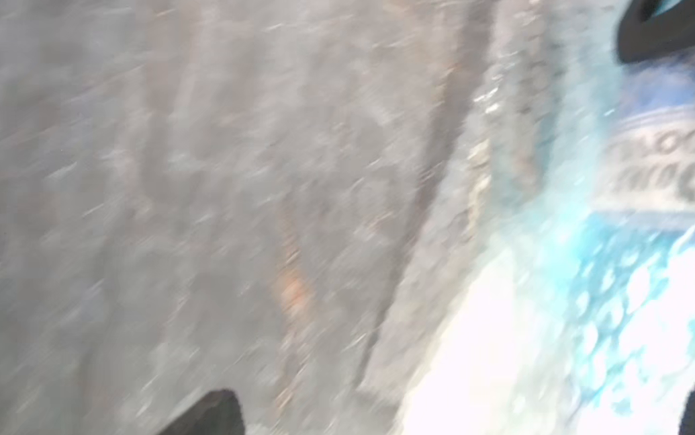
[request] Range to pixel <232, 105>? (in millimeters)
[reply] 207
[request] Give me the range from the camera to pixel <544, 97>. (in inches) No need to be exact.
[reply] 7
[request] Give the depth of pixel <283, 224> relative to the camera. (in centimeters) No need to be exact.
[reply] 21
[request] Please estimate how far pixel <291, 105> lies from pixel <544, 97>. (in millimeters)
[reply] 110
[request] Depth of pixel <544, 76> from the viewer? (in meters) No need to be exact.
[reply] 0.18
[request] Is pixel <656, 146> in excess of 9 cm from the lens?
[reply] Yes
